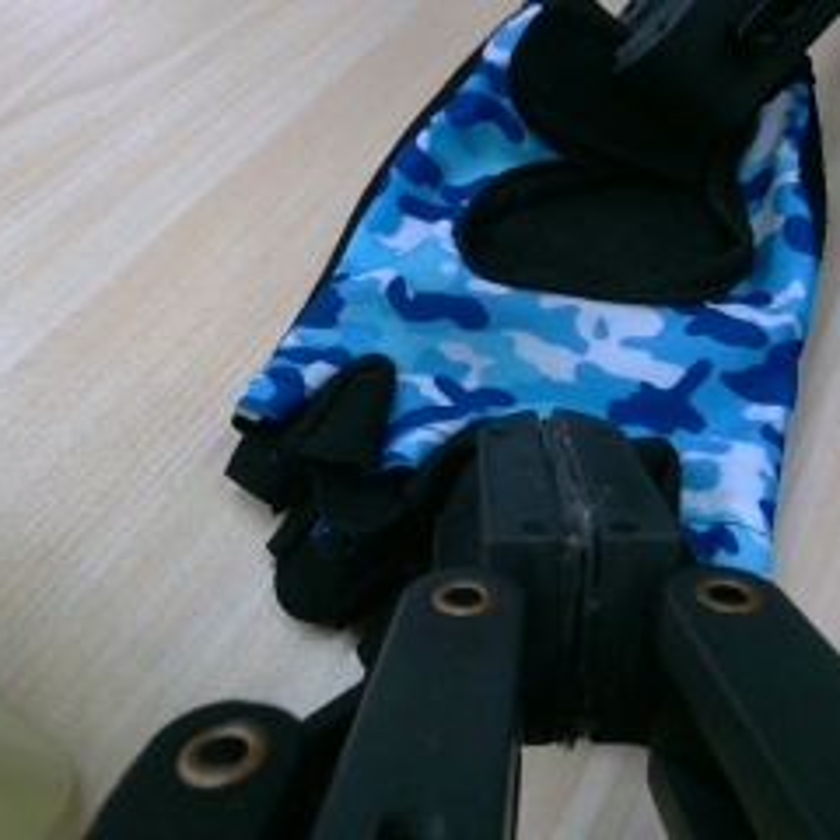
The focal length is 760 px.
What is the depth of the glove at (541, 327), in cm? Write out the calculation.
Physical size ≈ 8.8 cm
Edges: (316, 290), (796, 370)
Size in the image = √((796 - 316)² + (370 - 290)²) = 487 px
Depth = focal length × physical size / size in the image = 760 × 8.8 / 487 = 13.7 cm
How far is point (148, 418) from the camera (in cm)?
15.2
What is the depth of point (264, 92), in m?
0.202
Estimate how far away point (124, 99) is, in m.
0.205
